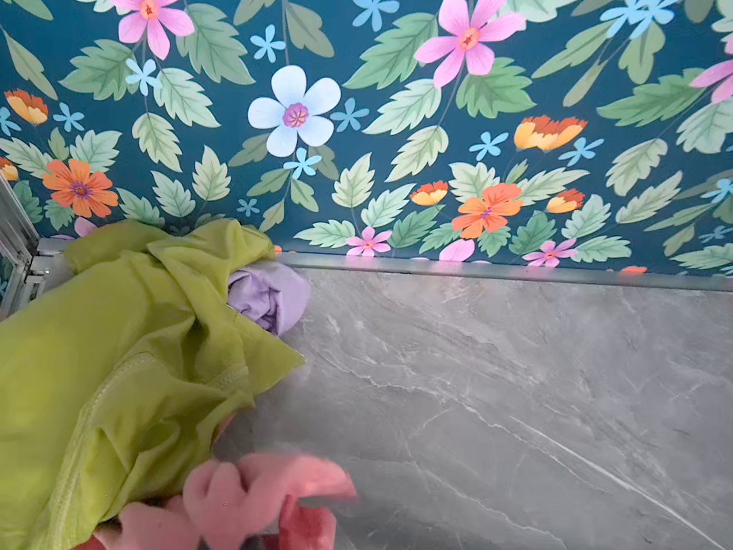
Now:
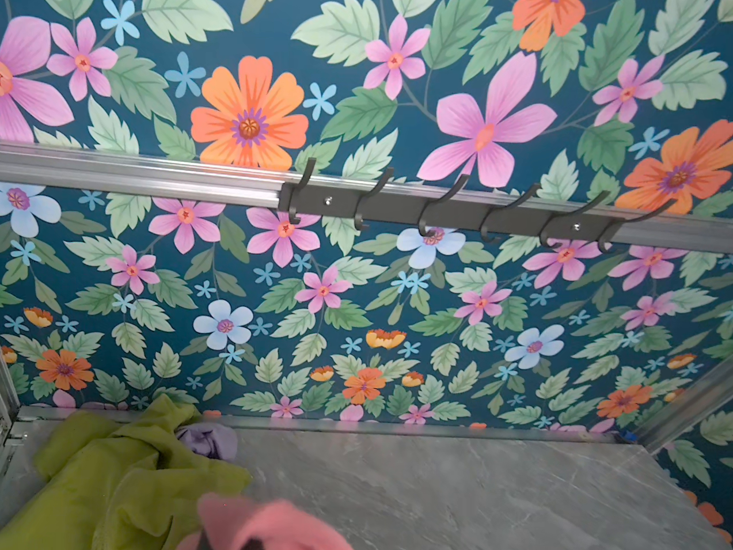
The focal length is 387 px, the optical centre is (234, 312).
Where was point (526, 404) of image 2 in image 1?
[728, 240]
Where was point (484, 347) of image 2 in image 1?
[713, 146]
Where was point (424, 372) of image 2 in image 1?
[587, 191]
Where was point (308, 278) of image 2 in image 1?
[448, 12]
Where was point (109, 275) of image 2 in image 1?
[114, 20]
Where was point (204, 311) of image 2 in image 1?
[265, 88]
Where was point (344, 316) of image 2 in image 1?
[491, 92]
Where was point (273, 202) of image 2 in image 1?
out of view
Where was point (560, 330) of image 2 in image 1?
out of view
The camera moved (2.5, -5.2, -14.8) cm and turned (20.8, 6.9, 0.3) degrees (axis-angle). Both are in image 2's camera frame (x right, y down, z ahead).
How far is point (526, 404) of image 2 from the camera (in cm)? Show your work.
Same point in image 1: (728, 240)
Lens distortion: small
With the camera's turn undone = (728, 240) rotated by (-20.8, -6.9, -0.3) degrees = (621, 380)
Shift in x = 621 - 526 = 95 px
Pixels from centre = 621 - 234 = 387 px
Depth = (focal length × move right - pixels from centre × move ahead) / shift = (387 × 2.5 - 387 × (-14.8)) / 95 = (967.5 - (-5727.6)) / 95 = 6695.1 / 95 = 70.5 cm
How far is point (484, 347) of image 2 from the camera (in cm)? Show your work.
Same point in image 1: (713, 146)
Lens distortion: small, but non-square pixels can throw off triangulation
Depth ≈ 61.5 cm
